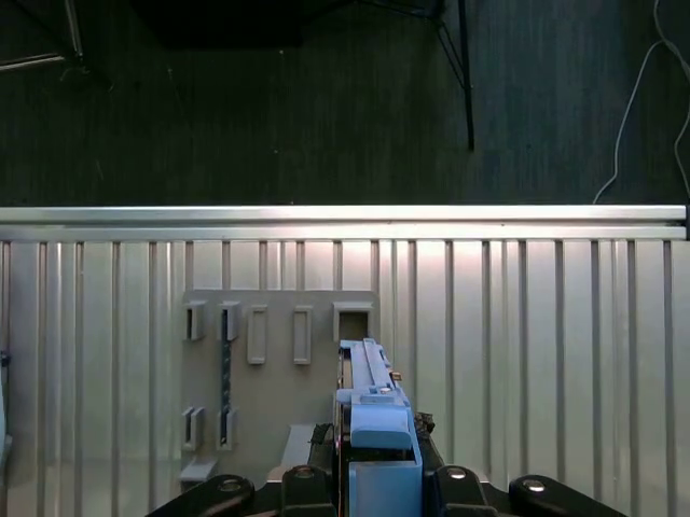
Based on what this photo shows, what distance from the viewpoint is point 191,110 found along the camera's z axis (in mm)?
1282

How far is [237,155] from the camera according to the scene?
1.279m

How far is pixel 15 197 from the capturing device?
127.2 cm

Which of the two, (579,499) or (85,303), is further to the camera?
(85,303)

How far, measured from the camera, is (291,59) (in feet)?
4.223

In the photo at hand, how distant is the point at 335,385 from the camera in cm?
44.4

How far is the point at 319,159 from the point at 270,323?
918 millimetres

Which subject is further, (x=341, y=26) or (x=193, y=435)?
(x=341, y=26)

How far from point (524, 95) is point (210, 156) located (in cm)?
97.6

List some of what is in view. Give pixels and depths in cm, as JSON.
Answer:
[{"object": "disk", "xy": [372, 404], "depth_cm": 13.9}]

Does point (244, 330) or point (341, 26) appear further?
point (341, 26)

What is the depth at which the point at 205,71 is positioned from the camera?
4.217ft

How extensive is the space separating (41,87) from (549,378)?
5.110 ft

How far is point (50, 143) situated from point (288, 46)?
78.0 cm

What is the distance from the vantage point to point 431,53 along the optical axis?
1293mm

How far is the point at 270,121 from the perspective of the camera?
4.207 ft

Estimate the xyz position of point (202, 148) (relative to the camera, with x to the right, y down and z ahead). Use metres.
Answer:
(-0.431, -0.348, 1.279)

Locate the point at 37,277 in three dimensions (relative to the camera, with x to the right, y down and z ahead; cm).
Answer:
(-33.0, 1.5, 45.2)
